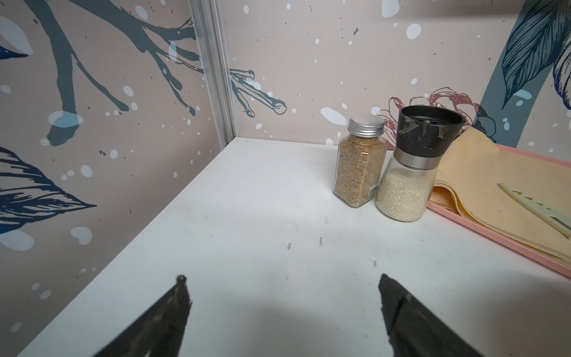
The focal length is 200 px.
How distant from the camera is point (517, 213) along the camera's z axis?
267 mm

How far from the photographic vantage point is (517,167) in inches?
13.49

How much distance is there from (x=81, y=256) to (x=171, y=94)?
267mm

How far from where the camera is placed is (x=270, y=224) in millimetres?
277

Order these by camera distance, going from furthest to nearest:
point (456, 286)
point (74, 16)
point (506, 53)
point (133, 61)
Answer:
point (506, 53), point (133, 61), point (74, 16), point (456, 286)

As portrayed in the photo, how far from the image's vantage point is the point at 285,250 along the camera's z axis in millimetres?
243

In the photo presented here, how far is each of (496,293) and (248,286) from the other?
0.247m

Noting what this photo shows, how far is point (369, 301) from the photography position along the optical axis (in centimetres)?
19.4

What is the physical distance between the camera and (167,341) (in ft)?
0.262

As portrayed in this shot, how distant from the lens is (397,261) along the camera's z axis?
0.226 m

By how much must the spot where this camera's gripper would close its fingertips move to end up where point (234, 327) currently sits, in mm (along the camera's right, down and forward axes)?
(-45, 79, 86)

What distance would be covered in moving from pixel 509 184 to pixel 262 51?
497 millimetres

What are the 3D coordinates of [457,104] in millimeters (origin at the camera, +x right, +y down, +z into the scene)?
(352, -134, 404)

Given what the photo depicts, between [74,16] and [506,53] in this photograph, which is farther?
[506,53]

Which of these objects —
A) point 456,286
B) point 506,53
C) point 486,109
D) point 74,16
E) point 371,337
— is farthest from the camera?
point 486,109

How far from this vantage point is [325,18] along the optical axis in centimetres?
38.5

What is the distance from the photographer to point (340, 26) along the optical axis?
38.5 cm

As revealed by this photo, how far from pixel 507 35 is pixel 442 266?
1.309 feet

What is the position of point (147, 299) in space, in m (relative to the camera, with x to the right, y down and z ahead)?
(-0.139, 0.119, 0.203)

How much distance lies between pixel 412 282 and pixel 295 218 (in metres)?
0.148

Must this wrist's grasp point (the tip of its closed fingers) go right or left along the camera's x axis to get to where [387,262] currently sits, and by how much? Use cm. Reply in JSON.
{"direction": "right", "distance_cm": 11.7}

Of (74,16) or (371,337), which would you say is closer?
(371,337)

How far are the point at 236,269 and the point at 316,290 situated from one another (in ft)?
0.298

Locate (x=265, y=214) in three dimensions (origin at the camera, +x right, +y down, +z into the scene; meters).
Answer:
(-0.027, 0.055, 0.291)

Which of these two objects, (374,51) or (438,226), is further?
(374,51)

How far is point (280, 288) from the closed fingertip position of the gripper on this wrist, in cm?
12.7

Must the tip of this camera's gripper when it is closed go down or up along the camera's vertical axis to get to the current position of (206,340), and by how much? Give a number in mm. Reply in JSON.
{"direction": "down", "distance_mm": 85}
